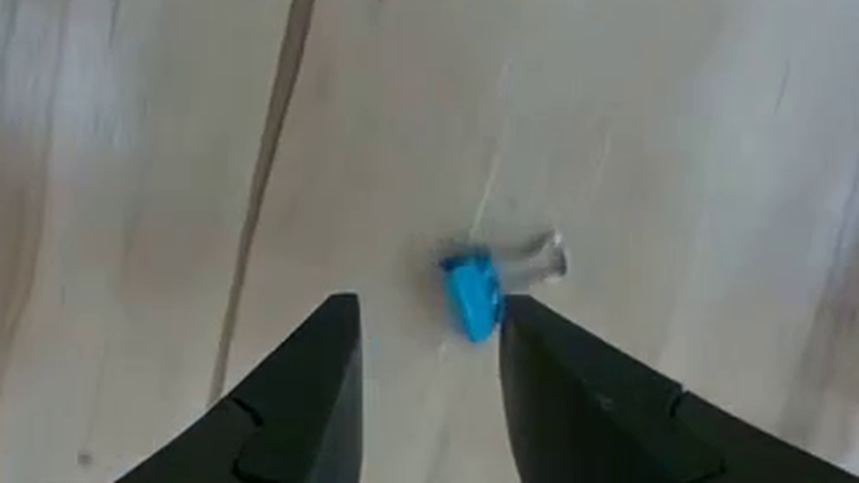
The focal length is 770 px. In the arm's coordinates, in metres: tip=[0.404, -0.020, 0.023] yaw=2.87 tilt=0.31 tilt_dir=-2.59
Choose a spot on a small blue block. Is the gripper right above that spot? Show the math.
Small blue block: pixel (476, 293)
Going straight down, the gripper lands at: (401, 277)
Gap right in the image ≈ 0.012 m
Gap up in the image ≈ -0.003 m
Image right, in the arm's axes = (cos(yaw), sin(yaw)) = (cos(2.87), sin(2.87)) = (-0.963, 0.268)
Image up, in the arm's axes = (-sin(yaw), cos(yaw)) = (-0.268, -0.963)
Move = gap right × image right + gap up × image up = 0.012 × (-0.963, 0.268) + (-0.003) × (-0.268, -0.963) = (-0.011, 0.006) m
New position = tip + move = (0.404, -0.020) + (-0.011, 0.006) = (0.393, -0.014) m
Length of the move = √((-0.011)² + 0.006²) = 0.013 m
Lined up (within 0.02 m)? 0.013 < 0.02, so yes
